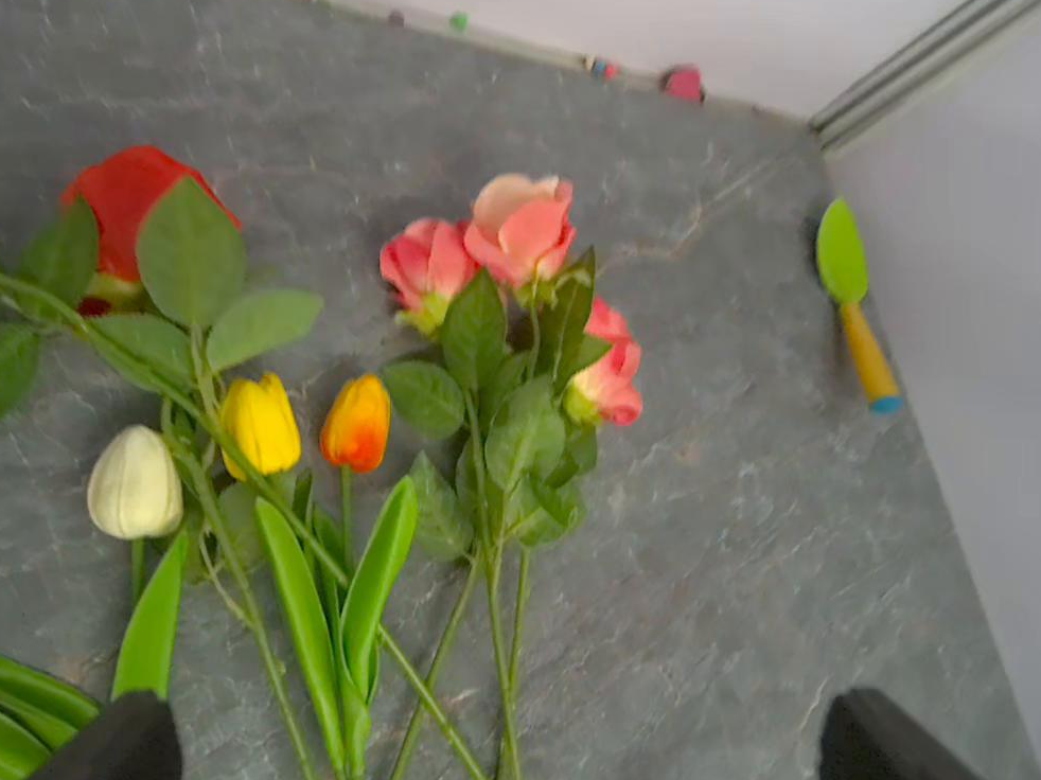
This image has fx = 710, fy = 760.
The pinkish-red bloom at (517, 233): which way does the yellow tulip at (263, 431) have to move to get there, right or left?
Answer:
Right.
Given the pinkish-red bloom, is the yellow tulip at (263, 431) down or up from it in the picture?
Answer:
Down.
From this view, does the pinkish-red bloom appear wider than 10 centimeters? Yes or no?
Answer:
No.
